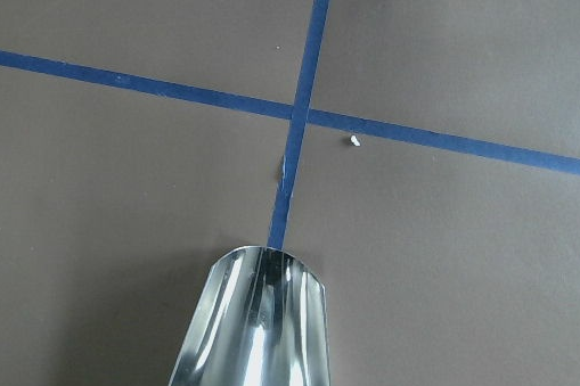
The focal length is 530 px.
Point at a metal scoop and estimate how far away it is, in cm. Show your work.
Position in the image: (254, 346)
Opposite edges: (190, 323), (325, 323)
Apparent size = 325 − 190 = 135 px
Actual size ≈ 8.2 cm
Depth = focal length × actual size ÷ apparent size = 530 × 8.2 ÷ 135 = 32.2 cm
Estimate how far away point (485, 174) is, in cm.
34.2
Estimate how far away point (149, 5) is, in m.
0.357
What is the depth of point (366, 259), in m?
0.340
